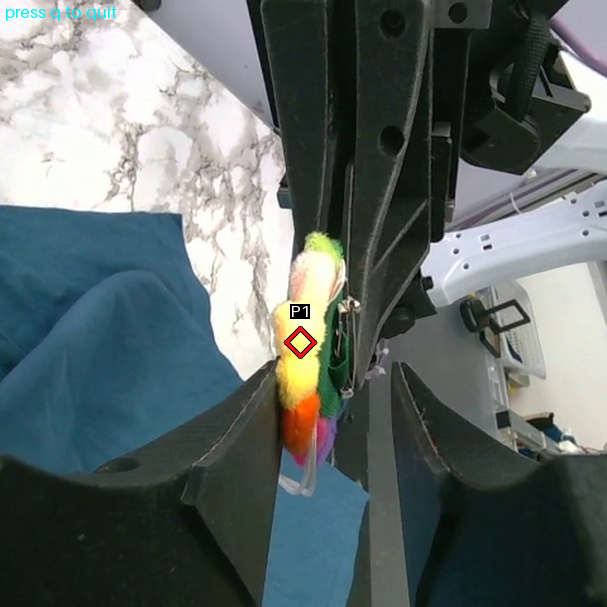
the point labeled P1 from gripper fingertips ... 2.5 cm
